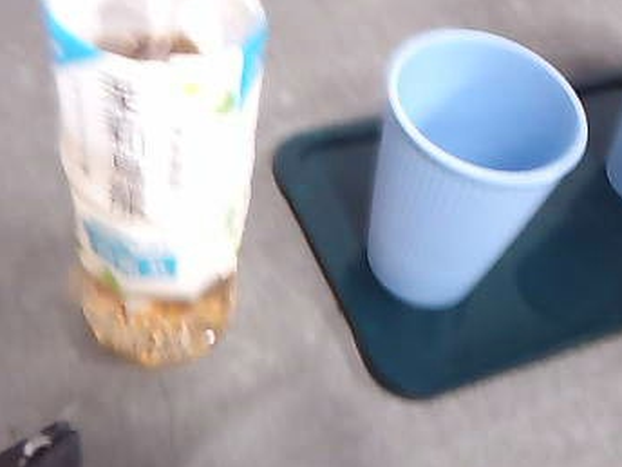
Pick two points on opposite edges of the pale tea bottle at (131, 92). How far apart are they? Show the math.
Actual size ≈ 6.1 cm
Edge pixels: (59, 102), (263, 74)
Size in pixels = √((263 - 59)² + (102 - 74)²) = 206 px
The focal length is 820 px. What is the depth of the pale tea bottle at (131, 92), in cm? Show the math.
Depth = focal length × actual size / size in pixels = 820 × 6.1 / 206 = 24.3 cm
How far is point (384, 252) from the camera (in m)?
0.377
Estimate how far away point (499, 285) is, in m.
0.414
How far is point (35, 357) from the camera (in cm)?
34.4
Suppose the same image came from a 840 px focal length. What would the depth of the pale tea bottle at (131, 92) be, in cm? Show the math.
Depth = focal length × actual size / size in pixels = 840 × 6.1 / 206 = 24.9 cm
